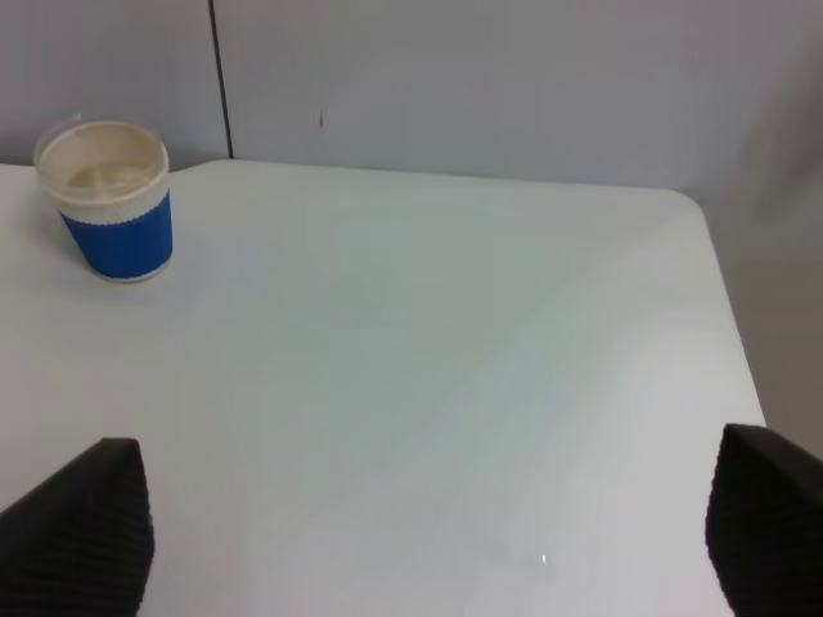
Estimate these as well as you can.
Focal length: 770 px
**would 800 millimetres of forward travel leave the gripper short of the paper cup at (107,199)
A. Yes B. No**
B.

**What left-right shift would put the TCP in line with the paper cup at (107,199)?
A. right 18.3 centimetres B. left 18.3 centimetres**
B.

